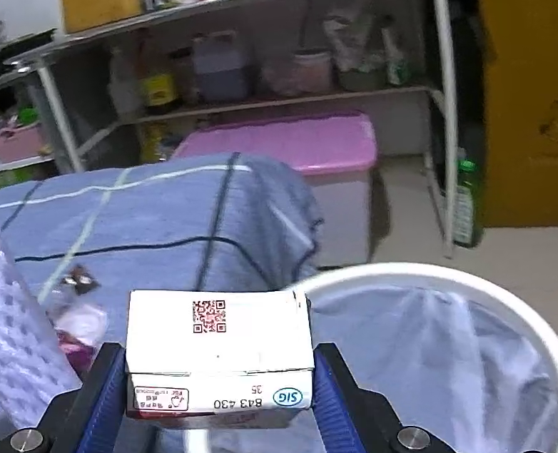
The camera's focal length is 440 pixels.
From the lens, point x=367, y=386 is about 0.349 m away.
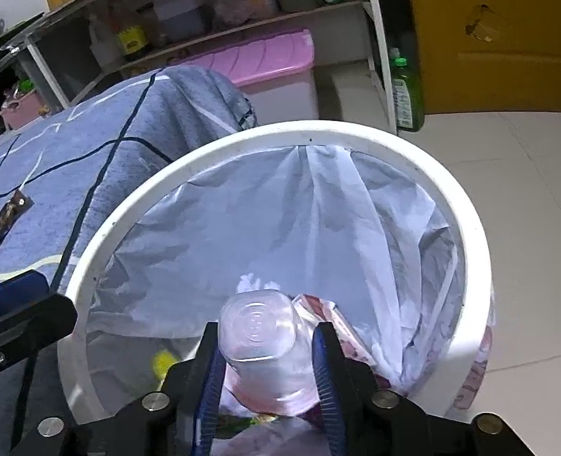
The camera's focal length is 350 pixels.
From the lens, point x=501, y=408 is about 0.477 m away.
